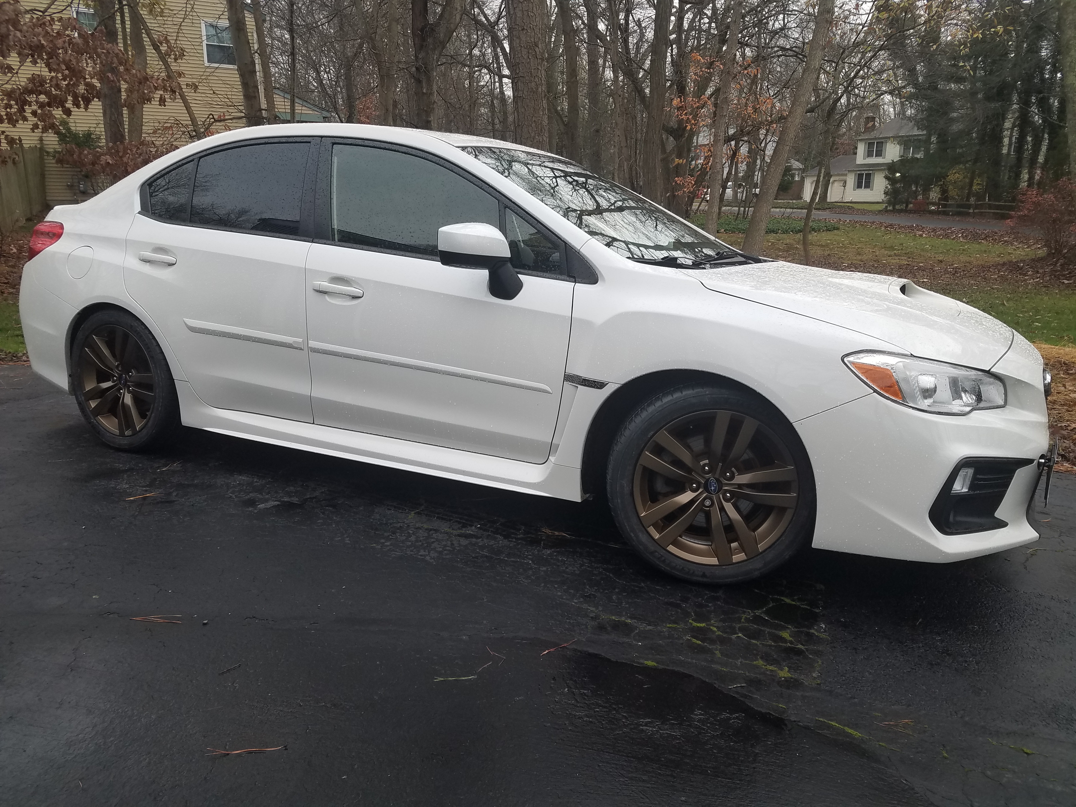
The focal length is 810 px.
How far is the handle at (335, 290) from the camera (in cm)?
295.3
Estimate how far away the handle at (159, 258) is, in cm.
335.5
